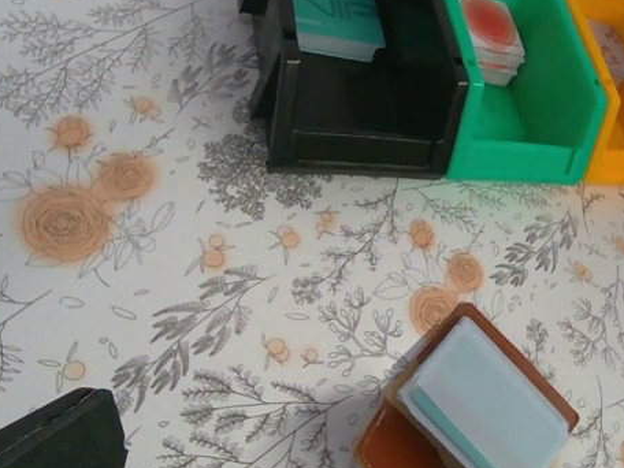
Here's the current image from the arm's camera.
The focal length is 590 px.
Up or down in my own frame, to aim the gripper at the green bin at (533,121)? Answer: Down
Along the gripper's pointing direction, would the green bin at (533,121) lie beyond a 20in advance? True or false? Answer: false
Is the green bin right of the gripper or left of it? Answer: Right!
